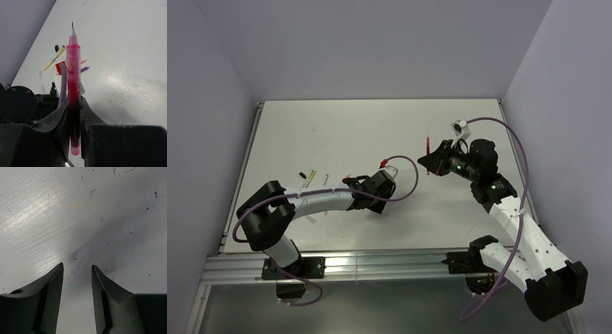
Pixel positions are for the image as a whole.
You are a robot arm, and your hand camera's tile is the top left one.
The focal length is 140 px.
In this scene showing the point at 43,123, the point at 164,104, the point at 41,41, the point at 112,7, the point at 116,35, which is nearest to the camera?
the point at 43,123

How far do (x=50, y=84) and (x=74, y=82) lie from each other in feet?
1.572

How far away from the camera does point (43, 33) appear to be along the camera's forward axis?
0.719 metres

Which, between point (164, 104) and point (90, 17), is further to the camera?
point (90, 17)

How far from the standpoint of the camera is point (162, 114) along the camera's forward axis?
0.305 meters

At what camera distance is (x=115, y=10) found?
0.474m

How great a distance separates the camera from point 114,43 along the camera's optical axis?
43.6 cm

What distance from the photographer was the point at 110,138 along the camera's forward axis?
0.033m

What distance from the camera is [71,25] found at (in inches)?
23.54

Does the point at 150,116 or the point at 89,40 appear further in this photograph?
the point at 89,40

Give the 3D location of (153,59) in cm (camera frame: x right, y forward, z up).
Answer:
(17.9, 35.0, 6.1)

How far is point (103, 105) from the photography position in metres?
0.394

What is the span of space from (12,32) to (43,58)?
0.245m

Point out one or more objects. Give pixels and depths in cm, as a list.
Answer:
- dark purple pen (84, 69): 47.2 cm
- red pen (73, 66): 8.9 cm
- short whitish cap (40, 73): 62.3 cm

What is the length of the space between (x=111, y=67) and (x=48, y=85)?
0.279 meters

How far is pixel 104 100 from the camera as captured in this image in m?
0.397

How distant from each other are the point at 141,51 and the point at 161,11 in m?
0.124

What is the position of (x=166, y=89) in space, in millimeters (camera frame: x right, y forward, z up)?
(190, 313, -15)
